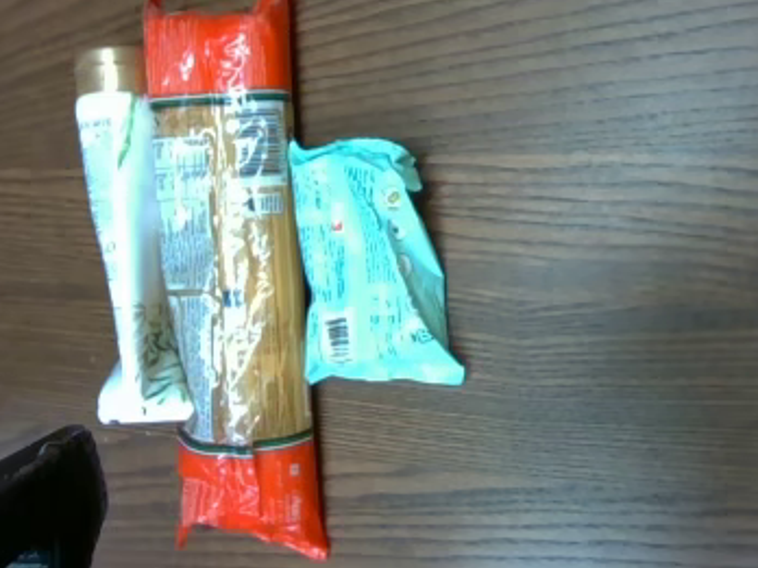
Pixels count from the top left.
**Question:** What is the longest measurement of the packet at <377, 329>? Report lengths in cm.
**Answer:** Around 12.2cm, longest side.

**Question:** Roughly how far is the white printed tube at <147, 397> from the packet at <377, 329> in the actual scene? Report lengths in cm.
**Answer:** About 13.1cm.

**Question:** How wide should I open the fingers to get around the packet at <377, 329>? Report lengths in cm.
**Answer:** Maybe 6.9cm.

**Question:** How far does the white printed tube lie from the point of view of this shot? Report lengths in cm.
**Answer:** About 37.2cm from the camera.

